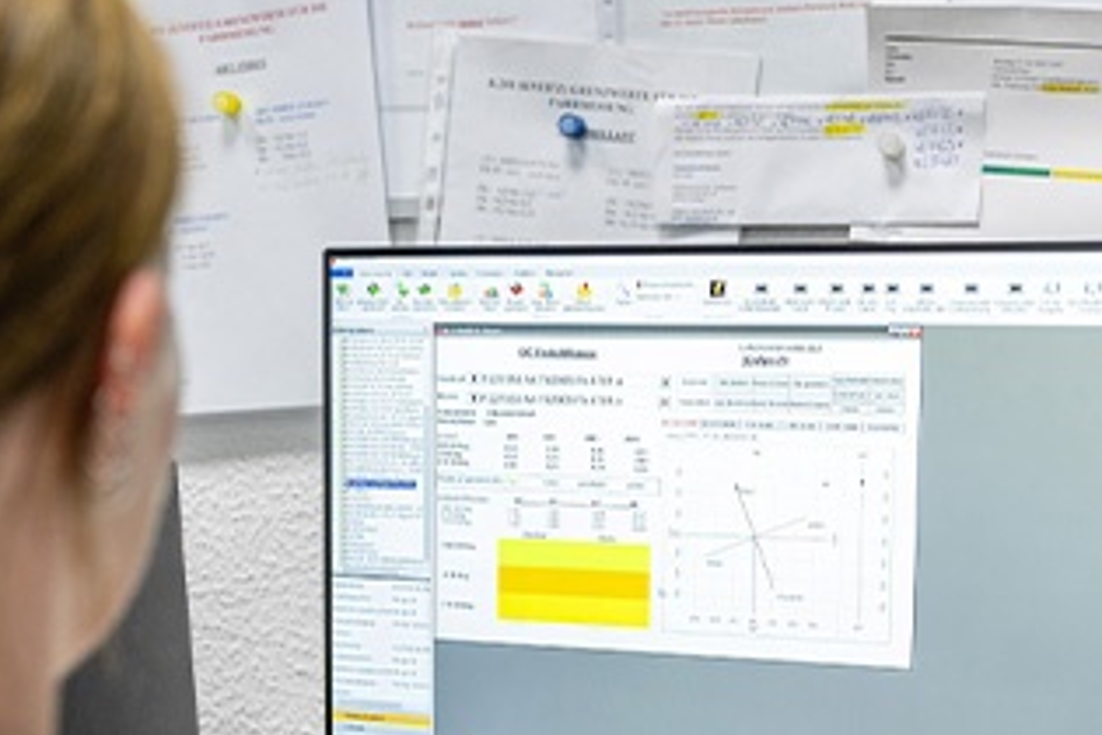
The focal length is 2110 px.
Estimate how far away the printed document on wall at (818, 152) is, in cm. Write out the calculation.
Opposite edges: (653, 160), (984, 160)
Physical span ≈ 18.0 cm
Span in pixels = 984 - 653 = 331 px
Depth = focal length * physical span / span in pixels = 2110 * 18.0 / 331 = 114.7 cm
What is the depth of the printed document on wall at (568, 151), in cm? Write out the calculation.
Opposite edges: (433, 71), (756, 92)
Physical span ≈ 18.5 cm
Span in pixels = sqrt((756 - 433)^2 + (92 - 71)^2) = 324 px
Depth = focal length * physical span / span in pixels = 2110 * 18.5 / 324 = 120.5 cm
